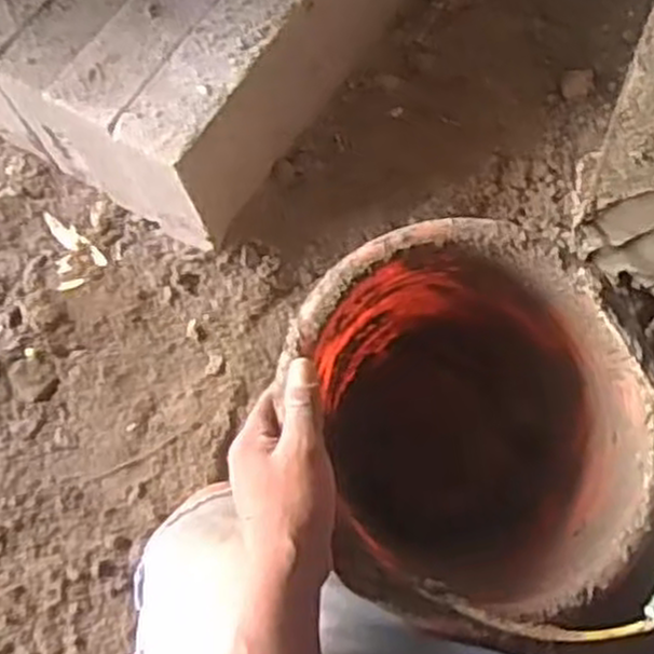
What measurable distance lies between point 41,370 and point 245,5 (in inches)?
16.00

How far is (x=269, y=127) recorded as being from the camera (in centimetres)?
87.9

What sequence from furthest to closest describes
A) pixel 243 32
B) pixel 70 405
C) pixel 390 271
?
pixel 70 405 > pixel 243 32 > pixel 390 271

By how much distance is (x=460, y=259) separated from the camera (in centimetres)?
65.9

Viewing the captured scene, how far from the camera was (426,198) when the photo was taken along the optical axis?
924 mm

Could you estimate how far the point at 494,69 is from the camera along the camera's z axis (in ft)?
3.20

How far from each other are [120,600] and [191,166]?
0.38 m

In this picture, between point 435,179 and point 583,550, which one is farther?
point 435,179

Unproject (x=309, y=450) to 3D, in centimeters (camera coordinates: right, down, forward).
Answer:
(-0.8, 7.5, 56.7)

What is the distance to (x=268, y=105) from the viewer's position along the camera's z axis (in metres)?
0.85

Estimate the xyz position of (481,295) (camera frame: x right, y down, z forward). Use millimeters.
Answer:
(129, -27, 701)

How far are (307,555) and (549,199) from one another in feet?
1.64

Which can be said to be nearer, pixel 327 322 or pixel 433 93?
pixel 327 322

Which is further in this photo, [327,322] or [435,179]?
[435,179]

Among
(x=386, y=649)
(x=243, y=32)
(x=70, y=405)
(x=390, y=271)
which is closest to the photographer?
(x=386, y=649)

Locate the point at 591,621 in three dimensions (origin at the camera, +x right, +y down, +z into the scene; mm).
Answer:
(180, 195, 588)

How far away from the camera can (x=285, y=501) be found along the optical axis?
21.96 inches

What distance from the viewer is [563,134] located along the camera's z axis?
92.0 cm

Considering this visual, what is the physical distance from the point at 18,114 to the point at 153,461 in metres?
0.37

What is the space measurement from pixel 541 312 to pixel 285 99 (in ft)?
1.20

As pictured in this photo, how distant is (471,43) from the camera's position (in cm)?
99.9

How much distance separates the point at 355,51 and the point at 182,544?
22.30 inches

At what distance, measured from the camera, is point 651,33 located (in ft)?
1.75
